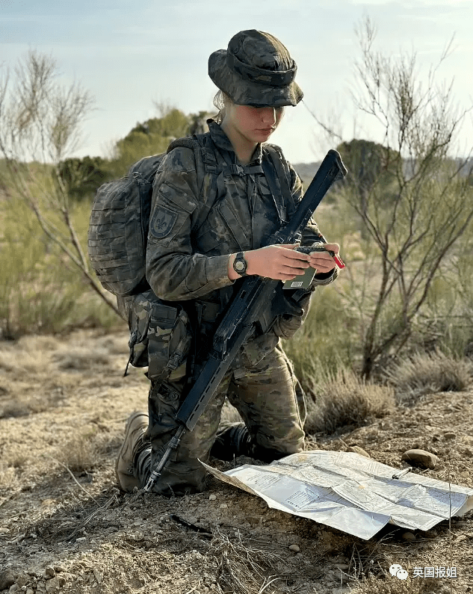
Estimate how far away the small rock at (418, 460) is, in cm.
353.9
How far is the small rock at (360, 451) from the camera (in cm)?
374.4
